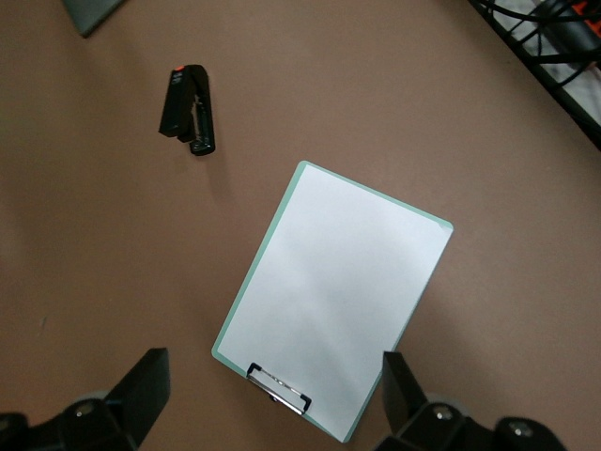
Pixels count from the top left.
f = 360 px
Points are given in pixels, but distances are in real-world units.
The segment joining point <235, 72> and point <246, 116> has a length of 7.5 cm.
From the camera's viewpoint, the farther of point <35, 435> and point <254, 356> is point <254, 356>.
Point <421, 75> appears at a camera distance of 47.5 cm.
The depth of point <450, 121> is 45.9 cm.
The estimated depth of point <235, 72> from the camera is 56.0 cm.
Point <246, 116> appears at a camera distance of 54.6 cm.
